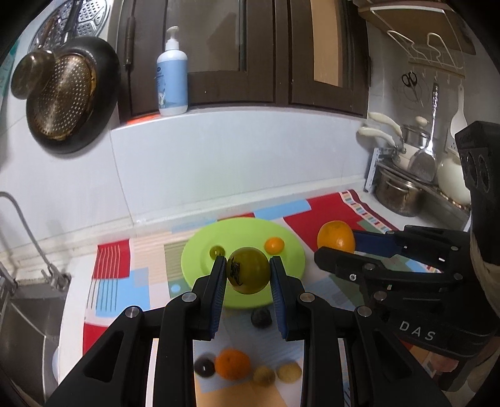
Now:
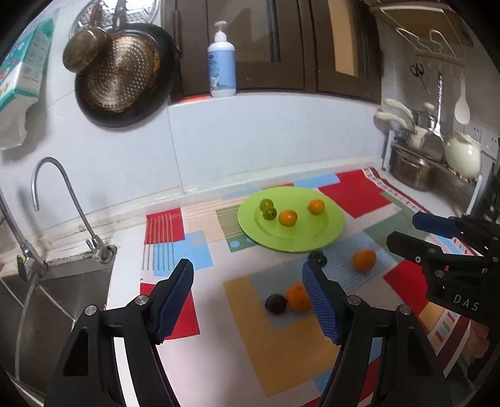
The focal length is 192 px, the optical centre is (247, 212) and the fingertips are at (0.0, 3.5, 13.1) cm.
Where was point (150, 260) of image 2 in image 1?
[94, 297]
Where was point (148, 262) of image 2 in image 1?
[92, 299]
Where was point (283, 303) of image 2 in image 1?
[210, 369]
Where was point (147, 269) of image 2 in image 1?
[90, 307]
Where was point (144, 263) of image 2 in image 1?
[89, 301]
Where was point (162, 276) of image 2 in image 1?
[103, 318]
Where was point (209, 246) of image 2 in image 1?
[150, 289]
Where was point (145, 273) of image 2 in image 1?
[88, 312]
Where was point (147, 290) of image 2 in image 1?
[89, 332]
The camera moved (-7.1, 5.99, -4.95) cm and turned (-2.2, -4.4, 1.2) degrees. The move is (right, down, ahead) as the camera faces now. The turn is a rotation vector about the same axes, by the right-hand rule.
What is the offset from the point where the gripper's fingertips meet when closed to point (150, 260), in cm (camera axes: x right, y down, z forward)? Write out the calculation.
In image 1: (94, 297)
Lens distortion: too large to triangulate
Depth ≈ 30.7 cm
Right of the camera ≈ -17.6 cm
Down from the camera ≈ 8.6 cm
Offset = (right, down, depth) - fingertips = (-17.6, 8.6, 30.7) - (0.0, 3.5, 13.1) = (-17.6, 5.1, 17.6) cm
Would closing now pinch that exact spot? no
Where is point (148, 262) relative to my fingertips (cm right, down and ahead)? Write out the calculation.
In image 1: (92, 299)
Lens distortion: too large to triangulate
Depth ≈ 30.2 cm
Right of the camera ≈ -17.7 cm
Down from the camera ≈ 8.8 cm
Offset = (right, down, depth) - fingertips = (-17.7, 8.8, 30.2) - (0.0, 3.5, 13.1) = (-17.7, 5.3, 17.1) cm
Would closing now pinch that exact spot? no
